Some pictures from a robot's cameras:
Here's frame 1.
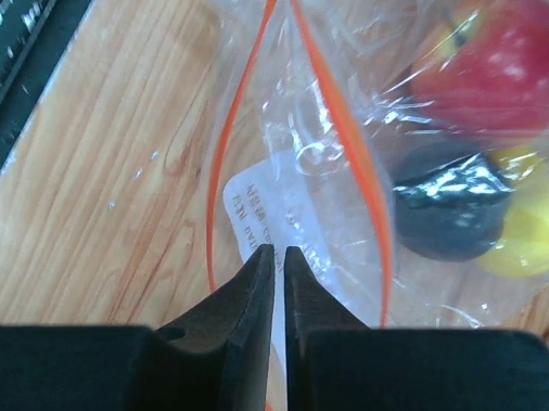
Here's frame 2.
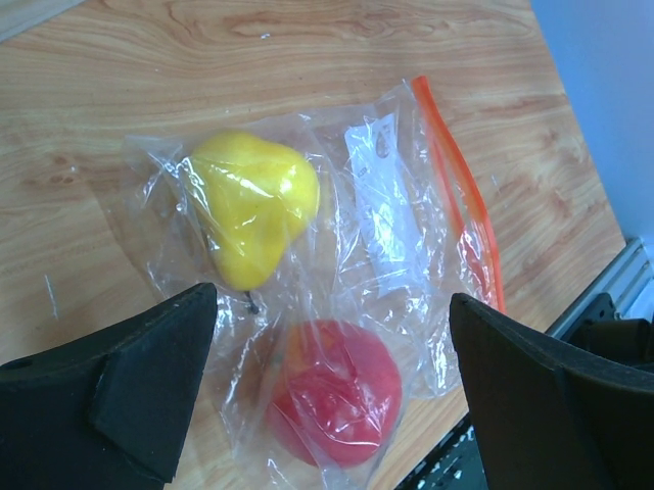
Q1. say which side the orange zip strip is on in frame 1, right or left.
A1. Right.

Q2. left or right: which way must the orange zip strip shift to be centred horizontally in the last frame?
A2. Left.

